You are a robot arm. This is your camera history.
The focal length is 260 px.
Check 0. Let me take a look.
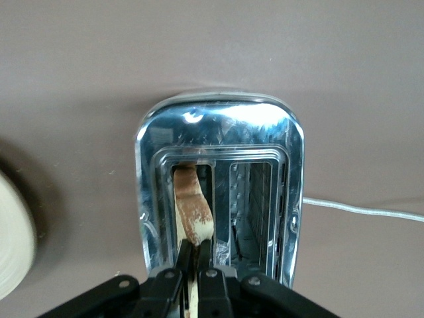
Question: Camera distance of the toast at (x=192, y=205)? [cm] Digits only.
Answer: 17.4

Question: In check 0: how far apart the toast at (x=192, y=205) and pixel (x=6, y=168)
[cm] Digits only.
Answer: 38.2

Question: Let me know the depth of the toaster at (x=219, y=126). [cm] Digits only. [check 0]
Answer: 21.1

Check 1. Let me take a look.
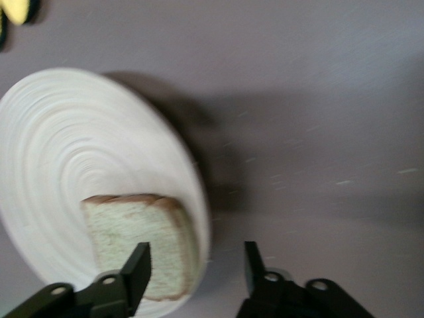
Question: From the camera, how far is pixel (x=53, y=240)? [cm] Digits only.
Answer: 35.4

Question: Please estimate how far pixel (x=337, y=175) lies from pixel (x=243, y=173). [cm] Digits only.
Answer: 8.5

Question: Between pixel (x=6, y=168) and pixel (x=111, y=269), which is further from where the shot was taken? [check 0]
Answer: pixel (x=111, y=269)

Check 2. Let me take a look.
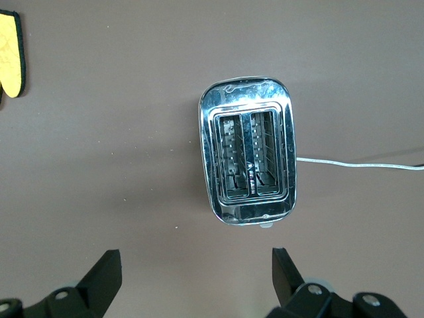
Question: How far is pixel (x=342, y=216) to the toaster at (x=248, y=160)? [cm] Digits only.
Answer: 35.2

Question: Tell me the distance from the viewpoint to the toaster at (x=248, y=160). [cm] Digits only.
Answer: 42.2

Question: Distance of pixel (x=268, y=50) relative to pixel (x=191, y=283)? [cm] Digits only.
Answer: 59.9

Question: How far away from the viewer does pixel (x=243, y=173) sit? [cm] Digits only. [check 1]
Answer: 25.3

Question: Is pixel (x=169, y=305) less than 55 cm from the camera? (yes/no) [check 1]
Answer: yes

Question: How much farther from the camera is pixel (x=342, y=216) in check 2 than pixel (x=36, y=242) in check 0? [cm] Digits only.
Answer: 18.6

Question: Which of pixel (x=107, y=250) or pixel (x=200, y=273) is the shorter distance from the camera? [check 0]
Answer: pixel (x=200, y=273)

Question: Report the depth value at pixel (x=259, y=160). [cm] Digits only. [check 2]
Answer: 51.8

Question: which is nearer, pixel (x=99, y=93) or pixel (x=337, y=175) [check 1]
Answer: pixel (x=337, y=175)

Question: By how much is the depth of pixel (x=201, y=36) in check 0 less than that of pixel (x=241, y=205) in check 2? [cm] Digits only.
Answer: 8.0

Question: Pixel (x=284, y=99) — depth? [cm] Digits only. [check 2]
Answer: 40.6

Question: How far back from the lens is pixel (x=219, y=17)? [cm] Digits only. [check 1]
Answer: 22.3

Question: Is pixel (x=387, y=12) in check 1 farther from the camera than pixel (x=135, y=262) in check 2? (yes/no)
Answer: no

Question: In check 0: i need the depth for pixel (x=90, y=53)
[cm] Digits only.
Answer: 35.5

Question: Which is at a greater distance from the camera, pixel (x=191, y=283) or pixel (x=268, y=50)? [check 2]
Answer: pixel (x=191, y=283)

